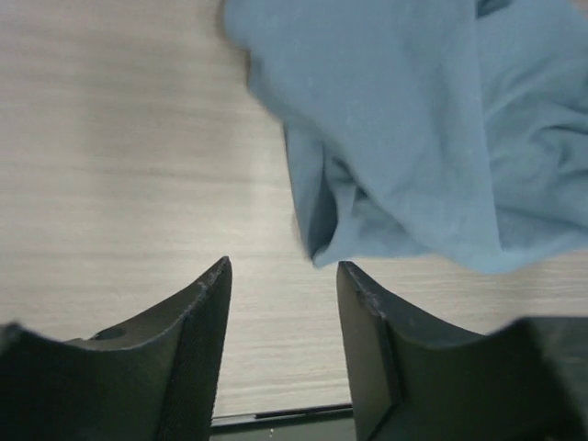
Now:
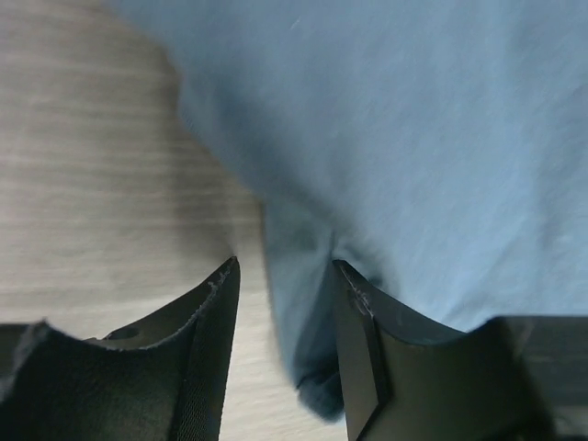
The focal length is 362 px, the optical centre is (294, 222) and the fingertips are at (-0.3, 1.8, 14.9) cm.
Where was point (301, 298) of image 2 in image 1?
[310, 191]
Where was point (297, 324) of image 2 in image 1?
[308, 210]
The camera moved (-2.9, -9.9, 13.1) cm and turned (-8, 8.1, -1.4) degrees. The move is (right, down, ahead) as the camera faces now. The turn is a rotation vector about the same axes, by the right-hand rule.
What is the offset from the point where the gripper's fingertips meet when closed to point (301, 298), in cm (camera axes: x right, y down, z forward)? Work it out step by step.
Match in image 1: (310, 191)
Lens distortion: small
Without the rotation = (310, 191) rotated by (8, -8.1, 1.4) degrees = (260, 139)
Parallax in y = 139 - 298 = -159 px
Pixels from centre = 139 - 222 = -83 px
Depth = (focal length × move down - pixels from centre × move ahead) / parallax = (362 × (-9.9) - (-83) × 13.1) / (-159) = (-3583.8 - (-1087.3)) / (-159) = -2496.5 / (-159) = 15.7 cm
Right of the camera = (x - centre x) × depth / focal length = (301 - 294) × 15.7 / 362 = 0.3 cm
Down from the camera = (y - centre y) × depth / focal length = (298 - 222) × 15.7 / 362 = 3.3 cm
Offset = (right, down, depth) - fingertips = (0.3, 3.3, 15.7) - (-0.3, 1.8, 14.9) = (0.6, 1.5, 0.8) cm
Between the fingers? maybe
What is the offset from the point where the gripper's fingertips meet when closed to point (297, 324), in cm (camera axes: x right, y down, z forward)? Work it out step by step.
Match in image 1: (308, 210)
Lens distortion: small
Without the rotation = (308, 210) rotated by (8, -8.1, 1.4) degrees = (257, 158)
Parallax in y = 158 - 324 = -166 px
Pixels from centre = 158 - 222 = -64 px
Depth = (focal length × move down - pixels from centre × move ahead) / parallax = (362 × (-9.9) - (-64) × 13.1) / (-166) = (-3583.8 - (-838.4)) / (-166) = -2745.4 / (-166) = 16.5 cm
Right of the camera = (x - centre x) × depth / focal length = (297 - 294) × 16.5 / 362 = 0.1 cm
Down from the camera = (y - centre y) × depth / focal length = (324 - 222) × 16.5 / 362 = 4.6 cm
Offset = (right, down, depth) - fingertips = (0.1, 4.6, 16.5) - (-0.3, 1.8, 14.9) = (0.4, 2.8, 1.6) cm
Between the fingers? no
